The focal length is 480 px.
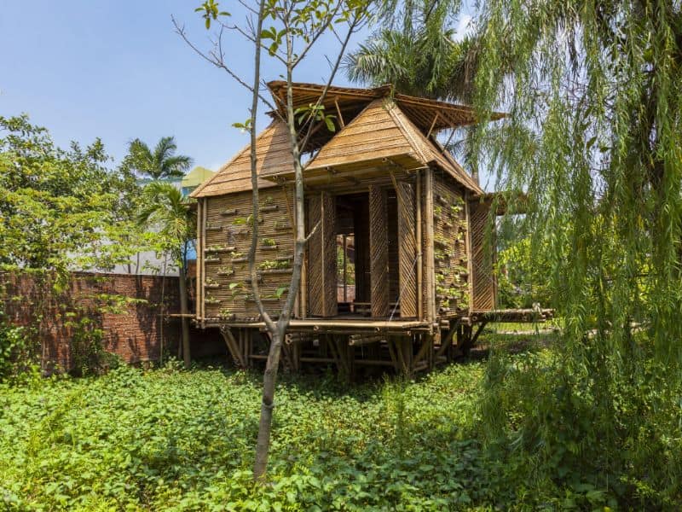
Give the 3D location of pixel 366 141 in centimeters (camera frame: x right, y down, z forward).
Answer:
(46, -210, 877)

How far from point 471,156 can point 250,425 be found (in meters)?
4.19

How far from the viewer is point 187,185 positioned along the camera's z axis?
74.3ft

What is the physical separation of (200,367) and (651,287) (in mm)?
9763

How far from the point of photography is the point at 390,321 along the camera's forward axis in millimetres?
7781

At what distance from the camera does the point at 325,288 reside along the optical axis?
29.9 feet

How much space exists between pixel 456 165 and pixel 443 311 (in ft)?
11.7

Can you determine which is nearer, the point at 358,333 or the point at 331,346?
the point at 358,333

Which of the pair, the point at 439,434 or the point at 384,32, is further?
the point at 439,434

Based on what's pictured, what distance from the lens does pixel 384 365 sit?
9891mm

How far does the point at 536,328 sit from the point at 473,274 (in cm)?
706

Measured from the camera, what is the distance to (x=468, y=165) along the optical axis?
4629 millimetres

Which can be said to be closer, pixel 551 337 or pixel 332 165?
pixel 551 337

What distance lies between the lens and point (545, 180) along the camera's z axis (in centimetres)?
362

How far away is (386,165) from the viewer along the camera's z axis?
8.00 m

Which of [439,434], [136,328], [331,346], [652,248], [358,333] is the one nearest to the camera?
[652,248]

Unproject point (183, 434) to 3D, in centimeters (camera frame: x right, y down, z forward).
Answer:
(-182, 207, 554)

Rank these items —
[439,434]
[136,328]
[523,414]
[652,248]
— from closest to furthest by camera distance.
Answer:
1. [652,248]
2. [523,414]
3. [439,434]
4. [136,328]

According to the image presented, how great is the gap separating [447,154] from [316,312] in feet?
14.6

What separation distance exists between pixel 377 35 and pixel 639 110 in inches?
92.4

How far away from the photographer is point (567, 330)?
3.54m

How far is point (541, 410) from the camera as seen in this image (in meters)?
3.81

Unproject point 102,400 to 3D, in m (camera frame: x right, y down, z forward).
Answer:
(-3.67, 2.23, 7.38)
